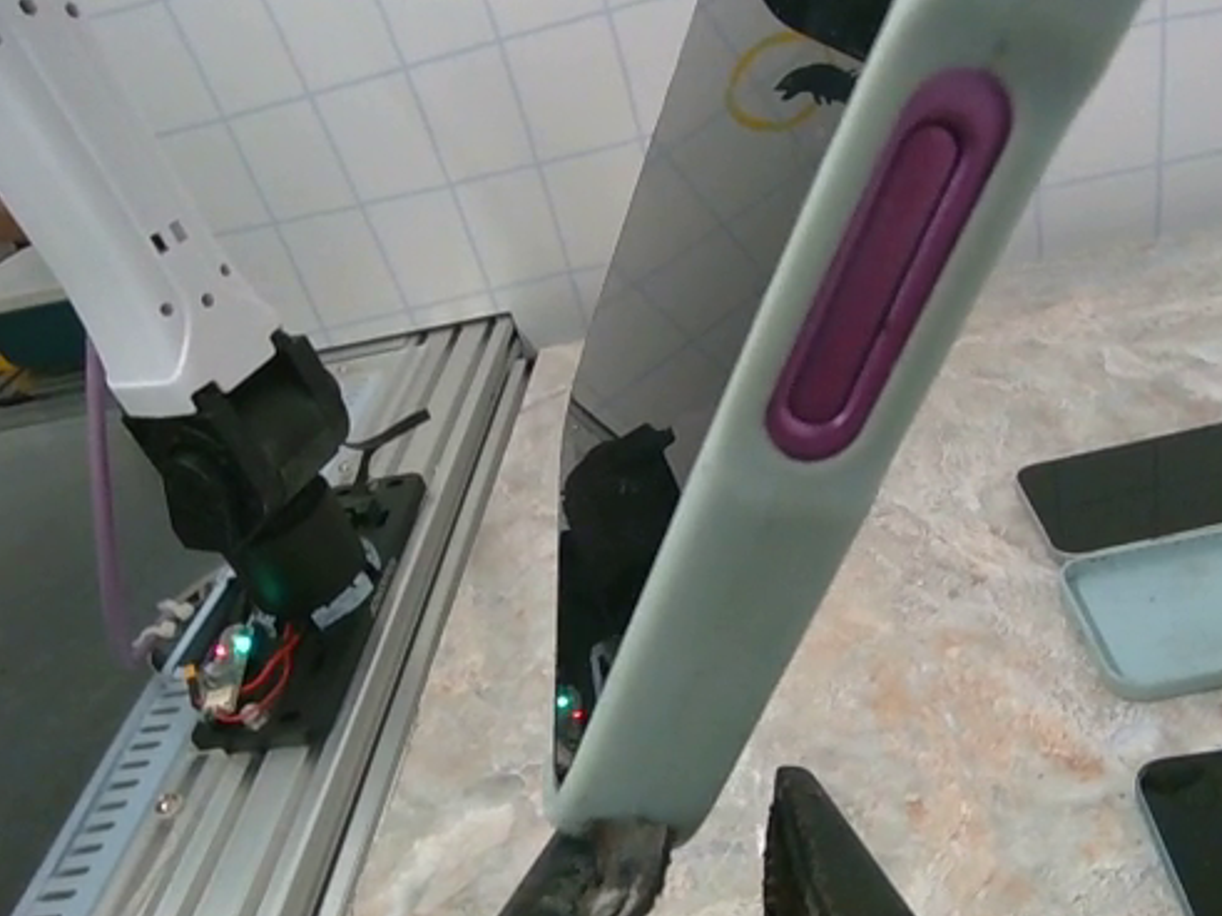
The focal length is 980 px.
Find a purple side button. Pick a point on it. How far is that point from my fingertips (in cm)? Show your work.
Where the fingertips would meet: pixel (702, 823), depth ~ 9.5 cm
Purple side button: pixel (939, 155), depth ~ 4.8 cm
Ahead = object depth - fingertip depth = 4.8 - 9.5 = -4.7 cm
Right of the fingertips ~ 1.1 cm
Down from the fingertips ~ -5.0 cm
Straight-line distance = sqrt(ahead**2 + right**2 + down**2) = sqrt((-4.7)**2 + 1.1**2 + (-5.0)**2) = 6.9 cm
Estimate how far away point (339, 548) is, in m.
0.500
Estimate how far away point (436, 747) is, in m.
0.431
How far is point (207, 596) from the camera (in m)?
0.562
